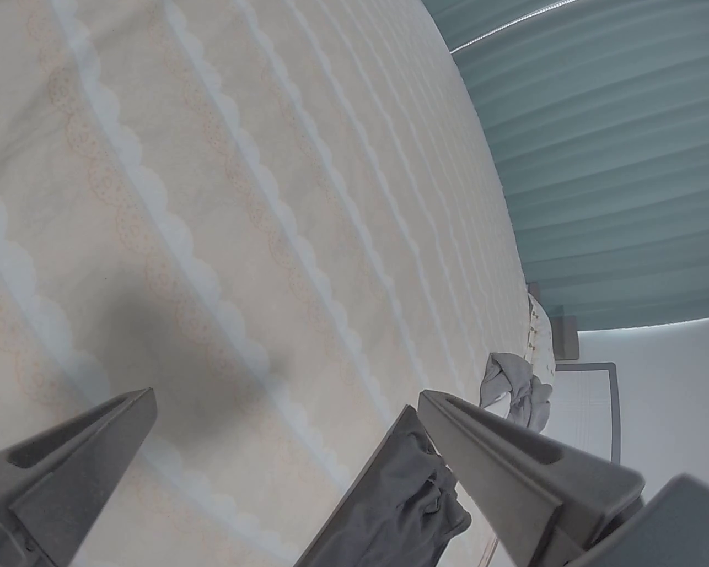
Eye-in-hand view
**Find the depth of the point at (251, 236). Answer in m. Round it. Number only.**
0.17

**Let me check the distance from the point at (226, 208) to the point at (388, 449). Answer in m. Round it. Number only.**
0.27

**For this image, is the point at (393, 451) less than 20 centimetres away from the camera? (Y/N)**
N

